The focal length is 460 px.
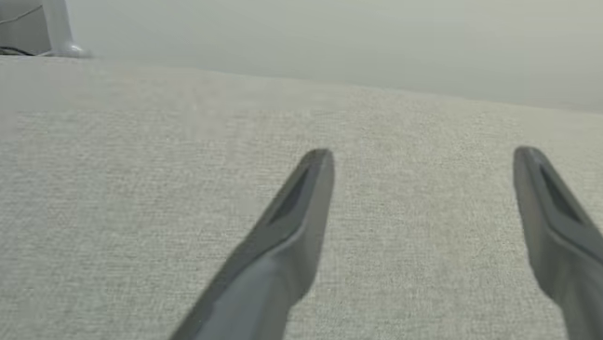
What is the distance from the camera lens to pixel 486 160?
321 millimetres

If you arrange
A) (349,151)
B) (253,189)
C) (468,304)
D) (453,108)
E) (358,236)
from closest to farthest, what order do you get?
1. (468,304)
2. (358,236)
3. (253,189)
4. (349,151)
5. (453,108)

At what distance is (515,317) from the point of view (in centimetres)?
21.8

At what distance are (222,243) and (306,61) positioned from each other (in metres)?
0.454

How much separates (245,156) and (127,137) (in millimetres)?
78

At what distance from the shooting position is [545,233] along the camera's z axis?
74mm

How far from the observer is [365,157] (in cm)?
31.5

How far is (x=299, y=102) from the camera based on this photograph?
0.378 metres

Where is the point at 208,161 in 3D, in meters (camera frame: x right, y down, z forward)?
(-0.057, -0.006, 0.305)

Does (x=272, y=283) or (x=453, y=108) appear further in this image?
(x=453, y=108)

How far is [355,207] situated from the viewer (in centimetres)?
27.5

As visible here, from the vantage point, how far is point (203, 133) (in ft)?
1.086

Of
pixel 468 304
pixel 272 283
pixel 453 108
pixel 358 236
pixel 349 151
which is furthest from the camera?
pixel 453 108

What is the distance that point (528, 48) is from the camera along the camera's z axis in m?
0.606

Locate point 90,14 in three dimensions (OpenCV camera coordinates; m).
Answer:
(-0.276, -0.208, 0.655)

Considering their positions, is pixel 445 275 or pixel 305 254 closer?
pixel 305 254

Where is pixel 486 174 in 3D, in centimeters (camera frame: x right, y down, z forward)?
(13.0, 0.4, 30.5)

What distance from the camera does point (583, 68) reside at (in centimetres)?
61.4

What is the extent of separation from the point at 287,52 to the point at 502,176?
16.65 inches

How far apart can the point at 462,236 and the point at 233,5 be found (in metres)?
0.482

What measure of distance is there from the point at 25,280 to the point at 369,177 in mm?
183

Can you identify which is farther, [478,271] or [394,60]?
[394,60]

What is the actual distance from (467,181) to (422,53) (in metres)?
0.380
